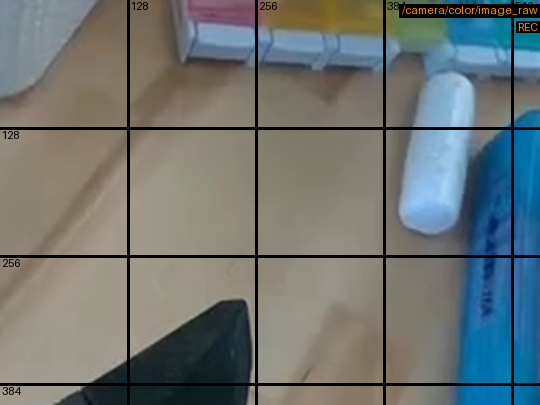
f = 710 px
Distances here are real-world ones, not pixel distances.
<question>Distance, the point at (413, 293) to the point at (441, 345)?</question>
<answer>That's roughly 2.5cm.</answer>
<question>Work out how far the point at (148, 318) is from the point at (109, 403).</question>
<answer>Roughly 18.6cm in a straight line.</answer>
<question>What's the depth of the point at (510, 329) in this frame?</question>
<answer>About 26.1cm.</answer>
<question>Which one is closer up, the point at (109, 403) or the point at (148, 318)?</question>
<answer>It looks like the point at (109, 403) is nearer.</answer>
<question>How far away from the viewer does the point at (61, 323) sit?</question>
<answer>24.8cm.</answer>
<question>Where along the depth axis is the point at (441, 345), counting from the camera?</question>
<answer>Close to 28.9cm.</answer>
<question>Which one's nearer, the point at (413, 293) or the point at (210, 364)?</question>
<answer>The nearer one is the point at (210, 364).</answer>
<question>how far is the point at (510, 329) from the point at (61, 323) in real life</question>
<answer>My estimate is 16.2cm.</answer>
